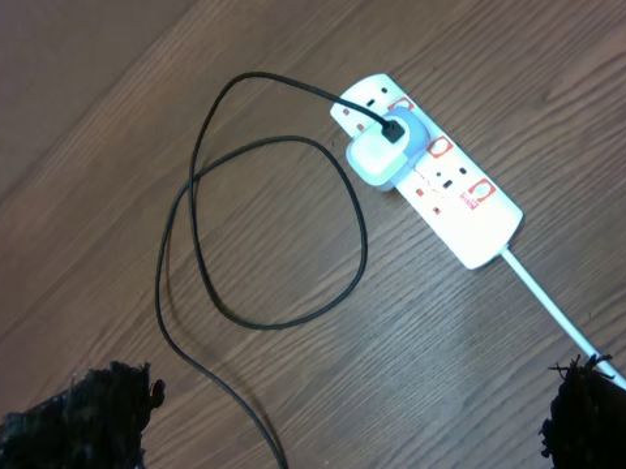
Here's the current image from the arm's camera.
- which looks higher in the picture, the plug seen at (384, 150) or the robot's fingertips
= the plug seen at (384, 150)
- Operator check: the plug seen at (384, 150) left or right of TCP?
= right
